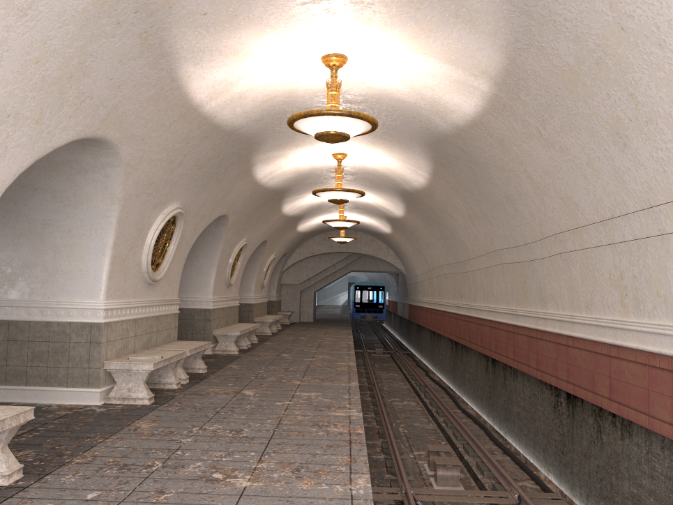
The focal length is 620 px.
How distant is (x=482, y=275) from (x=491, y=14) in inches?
291

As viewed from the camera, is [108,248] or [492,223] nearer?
[108,248]

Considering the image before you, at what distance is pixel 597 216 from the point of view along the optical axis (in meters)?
6.15

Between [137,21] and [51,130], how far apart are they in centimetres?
117

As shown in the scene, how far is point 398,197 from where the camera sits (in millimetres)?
14744

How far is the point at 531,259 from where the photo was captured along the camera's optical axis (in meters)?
8.65

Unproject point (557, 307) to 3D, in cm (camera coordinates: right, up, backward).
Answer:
(278, -70, -780)

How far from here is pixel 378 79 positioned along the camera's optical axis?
744 cm

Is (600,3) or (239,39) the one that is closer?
(600,3)

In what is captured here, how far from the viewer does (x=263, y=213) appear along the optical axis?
14837 millimetres

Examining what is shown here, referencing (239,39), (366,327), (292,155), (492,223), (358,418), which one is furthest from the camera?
(366,327)

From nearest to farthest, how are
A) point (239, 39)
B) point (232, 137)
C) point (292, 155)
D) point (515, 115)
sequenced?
1. point (239, 39)
2. point (515, 115)
3. point (232, 137)
4. point (292, 155)

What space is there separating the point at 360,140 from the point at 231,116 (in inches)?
124

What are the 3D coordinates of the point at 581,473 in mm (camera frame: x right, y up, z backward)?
(2839, -2561, -7169)

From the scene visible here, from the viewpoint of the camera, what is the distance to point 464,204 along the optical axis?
10794mm

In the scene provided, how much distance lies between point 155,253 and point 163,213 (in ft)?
2.28

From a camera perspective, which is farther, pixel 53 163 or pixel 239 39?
pixel 53 163

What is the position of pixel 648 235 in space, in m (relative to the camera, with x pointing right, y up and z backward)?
(2.65, 0.14, -5.26)

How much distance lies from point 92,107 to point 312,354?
9201mm

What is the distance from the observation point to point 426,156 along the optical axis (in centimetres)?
1007

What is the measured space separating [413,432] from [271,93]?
6.87m

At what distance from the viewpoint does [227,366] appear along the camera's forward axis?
11277 millimetres

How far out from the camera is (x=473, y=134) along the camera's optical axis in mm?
7814
